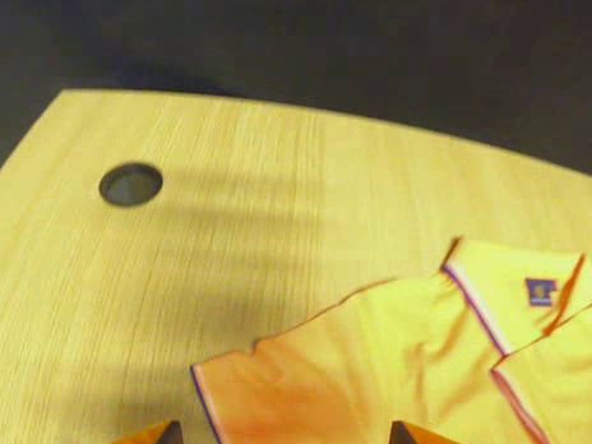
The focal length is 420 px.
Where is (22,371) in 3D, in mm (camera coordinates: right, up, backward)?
(-194, -116, -222)

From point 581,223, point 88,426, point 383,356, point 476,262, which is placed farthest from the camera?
point 581,223

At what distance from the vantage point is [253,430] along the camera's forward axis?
0.225 meters

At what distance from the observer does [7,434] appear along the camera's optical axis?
0.188 m

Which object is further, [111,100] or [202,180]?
[111,100]

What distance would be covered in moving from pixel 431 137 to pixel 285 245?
26.2 centimetres

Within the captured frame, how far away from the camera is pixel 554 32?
31.1cm

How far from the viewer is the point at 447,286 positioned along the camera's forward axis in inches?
12.60

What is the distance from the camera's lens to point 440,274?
1.085 ft

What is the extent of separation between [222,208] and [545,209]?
360 millimetres

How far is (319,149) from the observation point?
0.426 m

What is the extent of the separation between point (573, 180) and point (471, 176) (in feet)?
0.589

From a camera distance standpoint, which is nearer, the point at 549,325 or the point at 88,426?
the point at 88,426

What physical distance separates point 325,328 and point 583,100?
40.8 cm

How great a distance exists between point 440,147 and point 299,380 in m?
0.350

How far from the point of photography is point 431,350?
0.277 m

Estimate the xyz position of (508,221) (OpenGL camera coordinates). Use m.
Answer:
(0.225, 0.005, -0.391)

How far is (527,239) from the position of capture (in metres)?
0.378

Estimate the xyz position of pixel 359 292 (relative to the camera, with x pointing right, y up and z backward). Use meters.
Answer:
(0.049, -0.062, -0.308)

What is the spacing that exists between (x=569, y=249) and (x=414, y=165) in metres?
0.206

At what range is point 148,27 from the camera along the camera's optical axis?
1.159ft

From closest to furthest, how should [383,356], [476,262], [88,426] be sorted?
[88,426]
[383,356]
[476,262]

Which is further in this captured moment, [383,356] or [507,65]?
[507,65]
